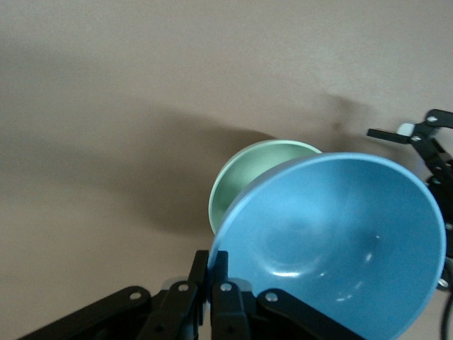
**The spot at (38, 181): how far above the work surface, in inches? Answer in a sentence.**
Its height is 0.0 inches.

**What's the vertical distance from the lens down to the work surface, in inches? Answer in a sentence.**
The camera is at 11.1 inches.

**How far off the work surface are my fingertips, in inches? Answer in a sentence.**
I'd estimate 5.9 inches.

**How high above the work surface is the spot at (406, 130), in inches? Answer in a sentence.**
It's 2.1 inches up.

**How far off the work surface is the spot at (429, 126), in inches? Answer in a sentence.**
Its height is 2.8 inches.

